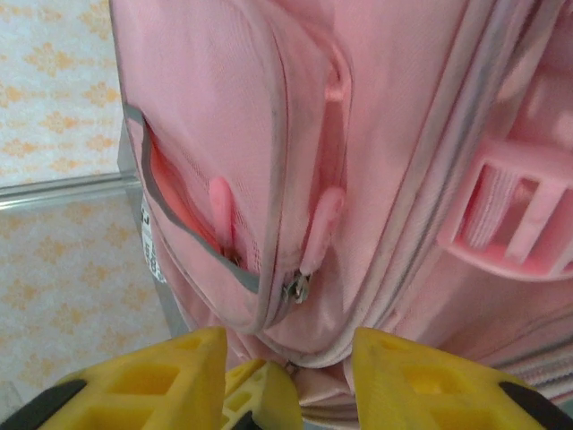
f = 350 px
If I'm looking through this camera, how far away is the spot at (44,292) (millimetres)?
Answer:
Depth: 663 millimetres.
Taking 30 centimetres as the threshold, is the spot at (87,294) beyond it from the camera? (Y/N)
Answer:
Y
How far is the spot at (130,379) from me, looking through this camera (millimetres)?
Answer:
Somewhere near 70 millimetres.
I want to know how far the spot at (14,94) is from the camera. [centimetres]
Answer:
It's about 48.1 centimetres away.
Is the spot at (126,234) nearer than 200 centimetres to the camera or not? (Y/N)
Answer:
Y
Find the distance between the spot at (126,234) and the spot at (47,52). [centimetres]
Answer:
roughly 42.0 centimetres
